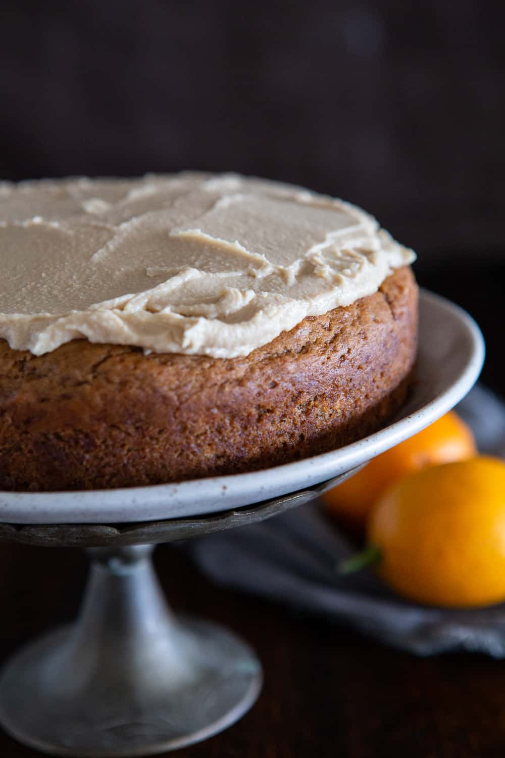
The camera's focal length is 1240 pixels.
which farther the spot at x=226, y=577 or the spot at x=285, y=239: spot at x=226, y=577
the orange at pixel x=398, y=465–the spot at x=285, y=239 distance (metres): 0.142
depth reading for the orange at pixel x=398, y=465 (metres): 0.546
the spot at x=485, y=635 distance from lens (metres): 0.499
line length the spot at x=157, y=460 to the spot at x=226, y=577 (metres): 0.153
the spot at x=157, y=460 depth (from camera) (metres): 0.405
